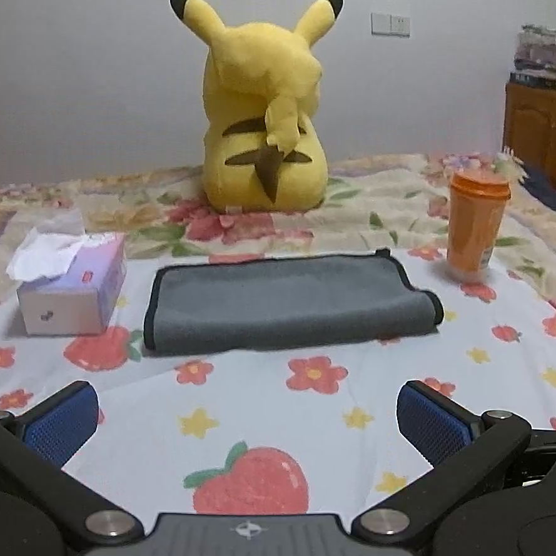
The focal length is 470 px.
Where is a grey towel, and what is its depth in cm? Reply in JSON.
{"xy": [284, 305], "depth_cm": 47.9}
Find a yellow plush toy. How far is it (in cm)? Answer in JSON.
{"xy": [266, 121], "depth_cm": 75.1}
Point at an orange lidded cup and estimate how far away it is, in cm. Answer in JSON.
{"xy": [475, 227], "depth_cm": 51.7}
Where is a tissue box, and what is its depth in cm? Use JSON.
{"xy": [72, 283], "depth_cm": 43.7}
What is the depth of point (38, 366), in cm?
40.7
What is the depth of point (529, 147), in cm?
167.4
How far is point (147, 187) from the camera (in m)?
0.993
